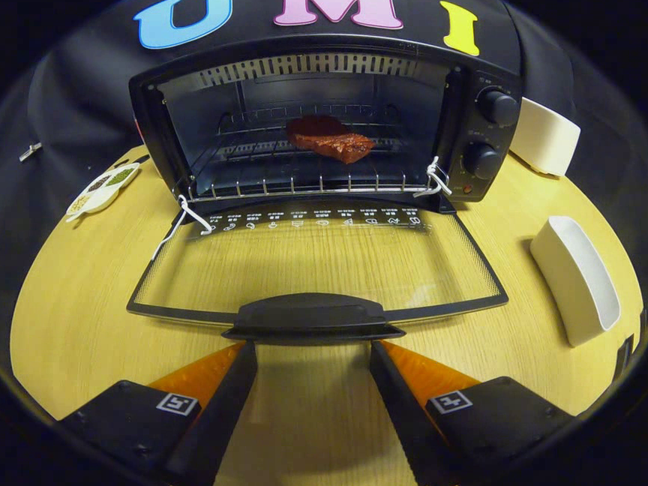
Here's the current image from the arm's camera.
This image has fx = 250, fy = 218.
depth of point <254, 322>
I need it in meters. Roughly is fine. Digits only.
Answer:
0.14
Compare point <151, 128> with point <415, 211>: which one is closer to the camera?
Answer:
point <151, 128>
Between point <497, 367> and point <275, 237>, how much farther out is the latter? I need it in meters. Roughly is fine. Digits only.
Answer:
0.10
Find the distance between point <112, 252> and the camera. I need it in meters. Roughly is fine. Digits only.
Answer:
0.22
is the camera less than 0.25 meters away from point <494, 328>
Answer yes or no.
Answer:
yes
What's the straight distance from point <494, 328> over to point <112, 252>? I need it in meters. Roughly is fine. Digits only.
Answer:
0.41
